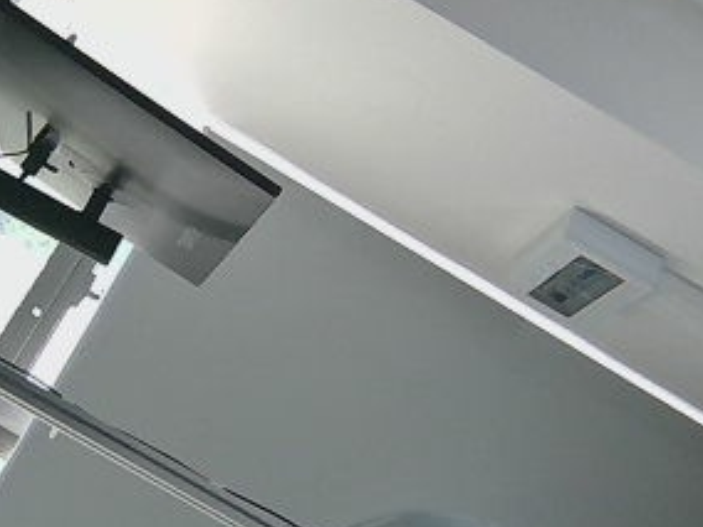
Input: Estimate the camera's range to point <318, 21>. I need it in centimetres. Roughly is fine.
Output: 254 cm.
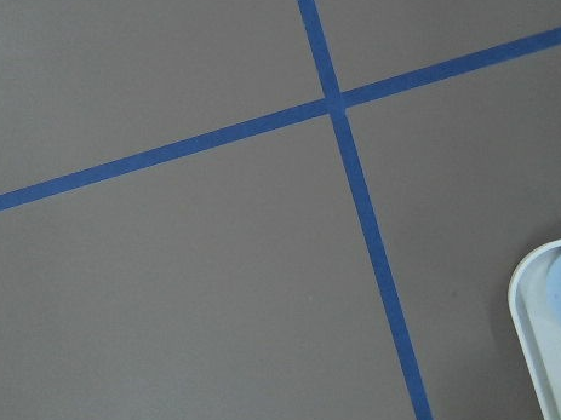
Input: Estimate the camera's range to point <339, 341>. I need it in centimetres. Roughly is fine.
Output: 35 cm.
